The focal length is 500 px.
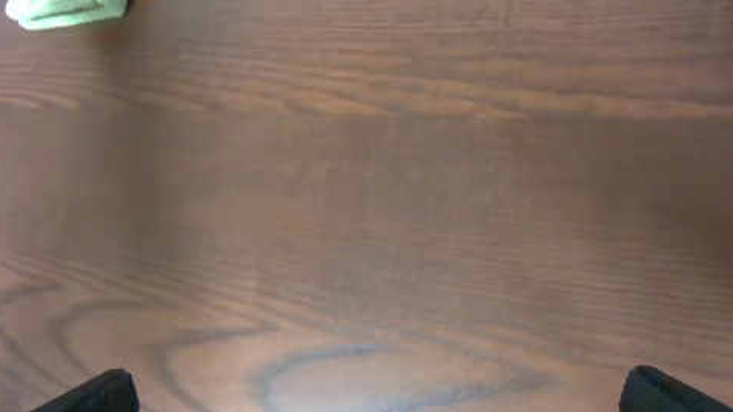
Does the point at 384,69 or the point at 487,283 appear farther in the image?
the point at 384,69

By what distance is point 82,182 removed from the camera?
0.481 meters

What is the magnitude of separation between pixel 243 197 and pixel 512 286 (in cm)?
22.5

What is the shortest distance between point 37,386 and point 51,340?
38 mm

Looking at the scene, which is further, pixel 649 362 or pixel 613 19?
pixel 613 19

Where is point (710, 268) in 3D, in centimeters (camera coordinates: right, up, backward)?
(20.5, -3.7, -29.2)

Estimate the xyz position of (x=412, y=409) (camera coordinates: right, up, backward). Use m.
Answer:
(0.030, -0.131, -0.314)

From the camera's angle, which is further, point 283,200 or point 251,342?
point 283,200

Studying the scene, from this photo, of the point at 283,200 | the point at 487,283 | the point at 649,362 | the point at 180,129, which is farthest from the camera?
the point at 180,129

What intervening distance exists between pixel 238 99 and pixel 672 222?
35.7cm

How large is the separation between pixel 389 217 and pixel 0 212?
0.409 m

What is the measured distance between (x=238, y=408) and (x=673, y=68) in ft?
1.266

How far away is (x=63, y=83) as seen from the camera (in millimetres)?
544

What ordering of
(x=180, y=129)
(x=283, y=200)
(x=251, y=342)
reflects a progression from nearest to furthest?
(x=251, y=342), (x=283, y=200), (x=180, y=129)

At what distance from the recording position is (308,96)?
43.2 cm

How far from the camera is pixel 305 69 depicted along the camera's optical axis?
1.458 ft

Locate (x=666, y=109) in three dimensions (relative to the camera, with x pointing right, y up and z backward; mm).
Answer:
(202, 65, -334)

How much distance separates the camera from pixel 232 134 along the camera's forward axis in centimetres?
44.3

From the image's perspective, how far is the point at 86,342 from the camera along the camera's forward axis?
412 millimetres

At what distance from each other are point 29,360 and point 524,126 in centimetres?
45.2

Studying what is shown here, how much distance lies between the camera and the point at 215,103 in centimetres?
46.3

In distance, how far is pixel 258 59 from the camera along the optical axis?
1.530 feet

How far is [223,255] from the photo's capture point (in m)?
0.400
